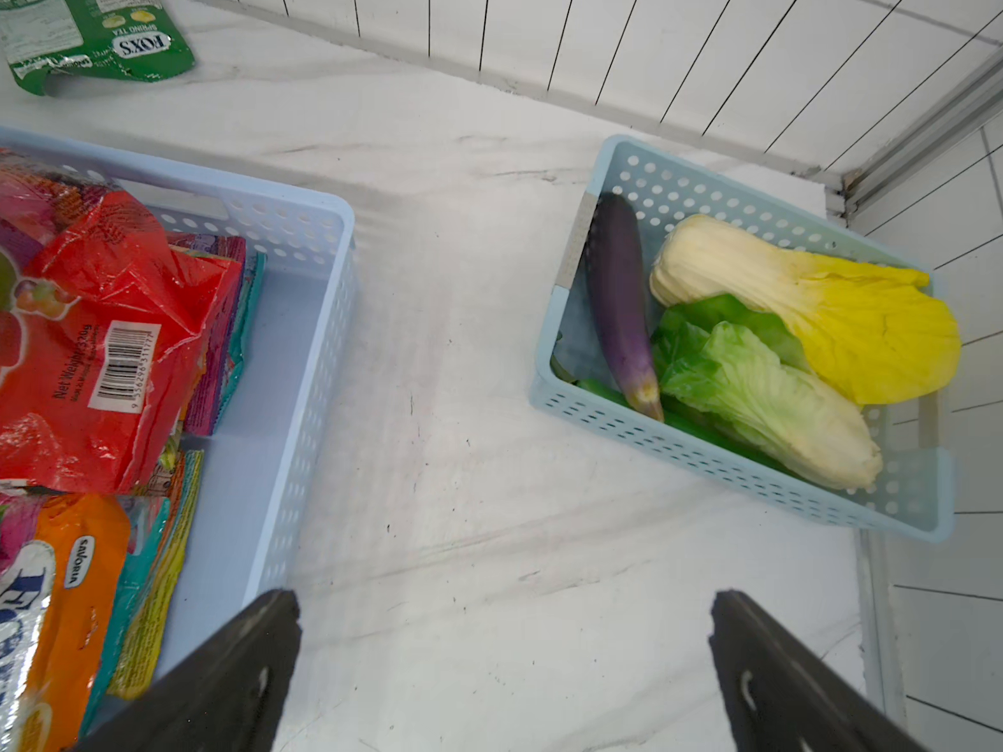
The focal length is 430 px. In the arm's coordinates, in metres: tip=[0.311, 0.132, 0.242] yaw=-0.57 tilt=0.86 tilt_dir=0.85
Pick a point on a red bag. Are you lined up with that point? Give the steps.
Red bag: at (60, 310)
Where the gripper would land if lowered straight down: (451, 573)
Error right in the picture ≈ -0.220 m
Error up in the picture ≈ 0.121 m
Picture right, in the arm's axes = (cos(yaw), sin(yaw)) = (cos(-0.57), sin(-0.57)) = (0.842, -0.540)
Picture up, in the arm's axes = (-sin(yaw), cos(yaw)) = (0.540, 0.842)
Move = error right × picture right + error up × picture up = -0.220 × (0.842, -0.540) + 0.121 × (0.540, 0.842) = (-0.120, 0.221) m
Goal = tip + move = (0.311, 0.132) + (-0.120, 0.221) = (0.191, 0.353) m
Distance to move = √((-0.120)² + 0.221²) = 0.251 m
Lined up (within 0.02 m)? 0.251 ≥ 0.02, so no
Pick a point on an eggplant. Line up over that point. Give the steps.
Eggplant: at (612, 260)
Where the gripper would land if lowered straight down: (451, 573)
Error right in the picture ≈ 0.113 m
Error up in the picture ≈ 0.216 m
Picture right, in the arm's axes = (cos(yaw), sin(yaw)) = (cos(-0.57), sin(-0.57)) = (0.842, -0.540)
Picture up, in the arm's axes = (-sin(yaw), cos(yaw)) = (0.540, 0.842)
Move = error right × picture right + error up × picture up = 0.113 × (0.842, -0.540) + 0.216 × (0.540, 0.842) = (0.212, 0.121) m
Goal = tip + move = (0.311, 0.132) + (0.212, 0.121) = (0.523, 0.253) m
Distance to move = √(0.212² + 0.121²) = 0.244 m
Lined up to begin with (within 0.02 m)? 0.244 ≥ 0.02, so no
